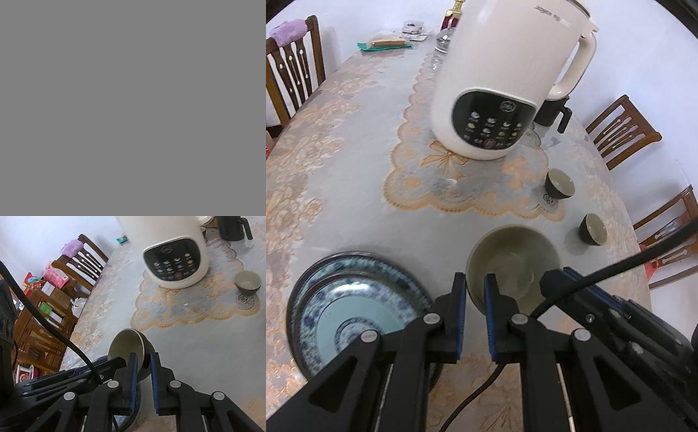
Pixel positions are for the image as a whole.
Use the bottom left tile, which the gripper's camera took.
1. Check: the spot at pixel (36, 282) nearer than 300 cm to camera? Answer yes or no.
Yes.
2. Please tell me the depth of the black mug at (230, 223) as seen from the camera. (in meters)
0.26 m.
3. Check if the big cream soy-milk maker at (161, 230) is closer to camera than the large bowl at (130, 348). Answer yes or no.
No.
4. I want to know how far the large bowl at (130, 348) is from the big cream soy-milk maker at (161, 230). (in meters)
0.20 m.
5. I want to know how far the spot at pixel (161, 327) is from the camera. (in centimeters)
29 cm.
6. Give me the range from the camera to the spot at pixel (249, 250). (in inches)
10 in.
